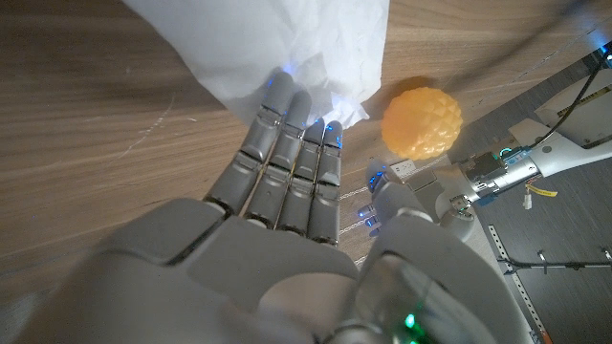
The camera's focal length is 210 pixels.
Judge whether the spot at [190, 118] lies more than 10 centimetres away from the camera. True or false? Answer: true
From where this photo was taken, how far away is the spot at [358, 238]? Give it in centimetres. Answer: around 76.0 centimetres
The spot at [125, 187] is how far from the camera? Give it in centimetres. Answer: around 28.1 centimetres
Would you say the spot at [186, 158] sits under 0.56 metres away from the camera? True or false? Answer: true
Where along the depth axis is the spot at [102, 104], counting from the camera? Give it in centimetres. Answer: around 14.7 centimetres
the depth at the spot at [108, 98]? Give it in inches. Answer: around 5.7 inches
